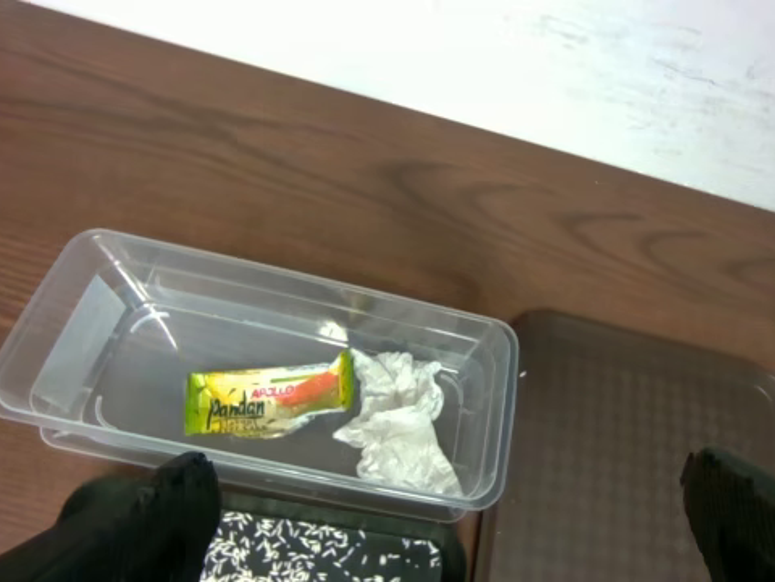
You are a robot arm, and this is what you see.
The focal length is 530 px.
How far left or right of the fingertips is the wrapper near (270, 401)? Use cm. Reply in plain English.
I'd say 14.1 cm to the left.
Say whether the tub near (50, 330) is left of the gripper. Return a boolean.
True
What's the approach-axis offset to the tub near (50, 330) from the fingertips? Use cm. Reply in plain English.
22.7 cm along the approach axis.
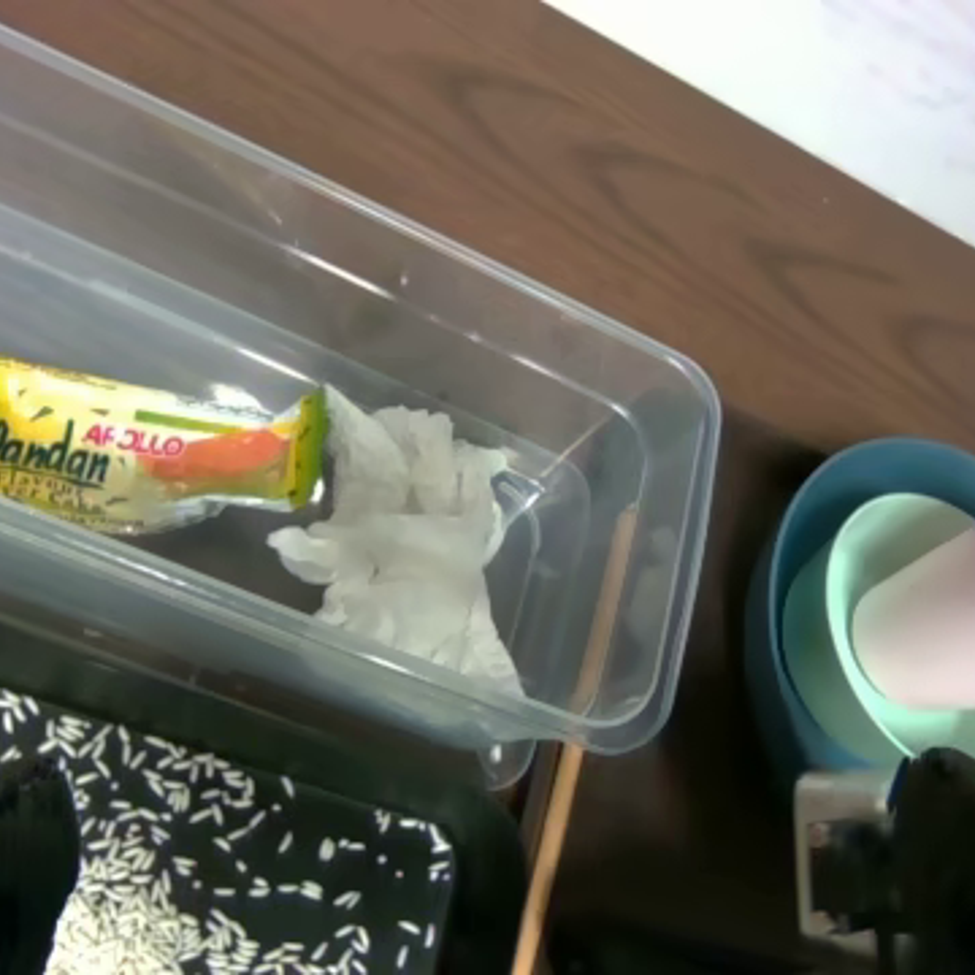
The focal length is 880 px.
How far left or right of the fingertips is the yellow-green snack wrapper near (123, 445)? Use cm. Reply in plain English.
I'd say 12.4 cm to the left.
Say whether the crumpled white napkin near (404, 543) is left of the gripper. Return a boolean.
True
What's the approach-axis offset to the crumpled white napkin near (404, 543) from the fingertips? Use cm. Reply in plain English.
18.5 cm along the approach axis.
